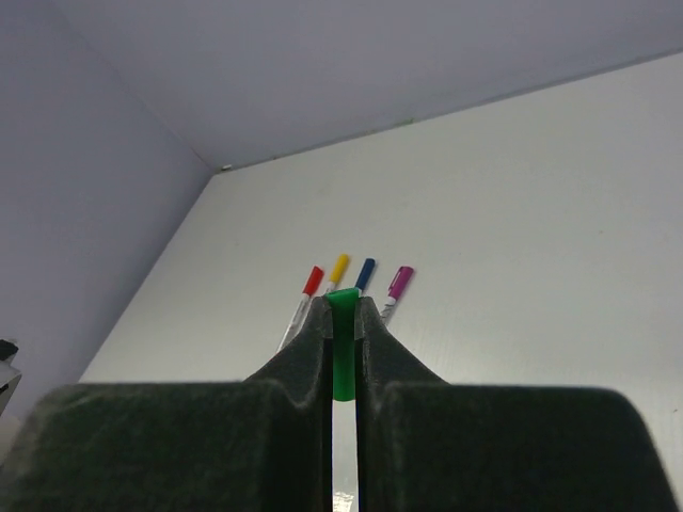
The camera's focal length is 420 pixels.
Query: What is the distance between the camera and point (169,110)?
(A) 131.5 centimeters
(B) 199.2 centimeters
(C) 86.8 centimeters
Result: (C) 86.8 centimeters
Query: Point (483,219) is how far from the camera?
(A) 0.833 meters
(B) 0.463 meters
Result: (B) 0.463 meters
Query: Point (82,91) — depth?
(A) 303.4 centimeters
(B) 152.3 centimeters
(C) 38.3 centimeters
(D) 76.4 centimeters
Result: (D) 76.4 centimeters
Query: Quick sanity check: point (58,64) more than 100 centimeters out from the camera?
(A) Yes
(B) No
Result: (B) No
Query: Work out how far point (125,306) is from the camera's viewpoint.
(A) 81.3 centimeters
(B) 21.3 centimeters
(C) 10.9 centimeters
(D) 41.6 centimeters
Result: (A) 81.3 centimeters
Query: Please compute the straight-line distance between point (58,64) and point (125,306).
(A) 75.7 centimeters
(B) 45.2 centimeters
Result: (B) 45.2 centimeters
